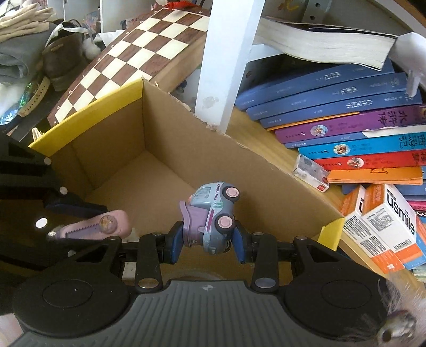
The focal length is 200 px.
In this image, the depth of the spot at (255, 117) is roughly 281 millimetres.
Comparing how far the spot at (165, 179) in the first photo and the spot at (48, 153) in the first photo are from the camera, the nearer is the spot at (48, 153) in the first photo.
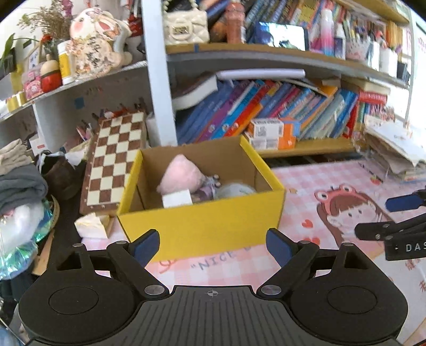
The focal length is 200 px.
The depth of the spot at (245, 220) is 289 millimetres.
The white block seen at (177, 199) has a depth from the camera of 339 millimetres.
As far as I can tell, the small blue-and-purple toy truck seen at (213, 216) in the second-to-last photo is 137 millimetres from the camera.
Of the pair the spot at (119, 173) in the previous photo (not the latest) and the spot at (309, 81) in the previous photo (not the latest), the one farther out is the spot at (119, 173) in the previous photo (not the latest).
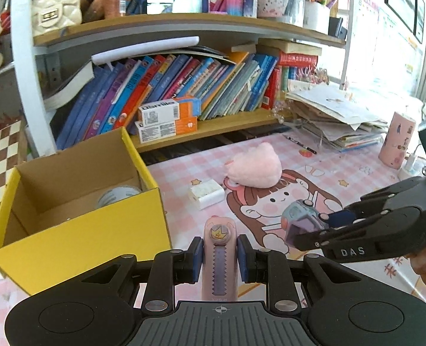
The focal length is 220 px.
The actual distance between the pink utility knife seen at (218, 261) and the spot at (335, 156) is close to 540 millimetres.
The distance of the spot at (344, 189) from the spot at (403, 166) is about 262 millimetres.
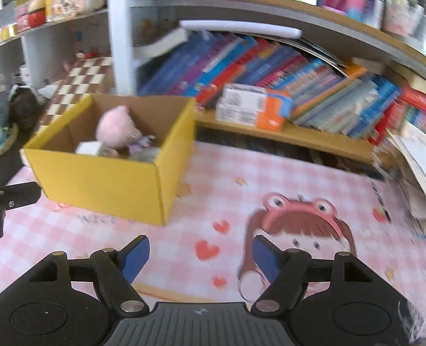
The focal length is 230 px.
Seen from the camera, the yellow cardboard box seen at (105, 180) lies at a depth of 283 millimetres.
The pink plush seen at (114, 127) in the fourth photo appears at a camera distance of 388 millimetres.
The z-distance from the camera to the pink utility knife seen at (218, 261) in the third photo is 127 millimetres.
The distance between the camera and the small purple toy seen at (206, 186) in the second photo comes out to 424 millimetres.
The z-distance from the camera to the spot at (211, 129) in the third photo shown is 557 millimetres.
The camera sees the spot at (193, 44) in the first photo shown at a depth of 206 millimetres.
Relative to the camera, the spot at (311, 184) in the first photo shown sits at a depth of 237 millimetres.
